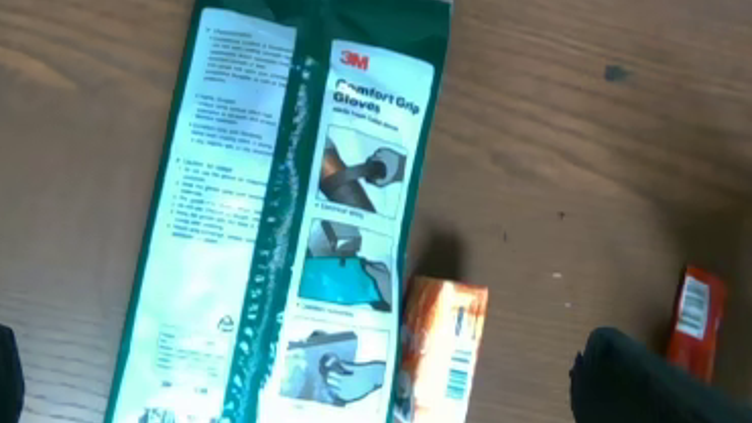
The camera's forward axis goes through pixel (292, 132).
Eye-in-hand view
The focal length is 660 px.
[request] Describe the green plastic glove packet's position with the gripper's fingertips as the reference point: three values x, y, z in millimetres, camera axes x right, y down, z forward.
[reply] -19, 94, 215
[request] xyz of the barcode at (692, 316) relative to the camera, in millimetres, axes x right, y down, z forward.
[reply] 236, 110, 388
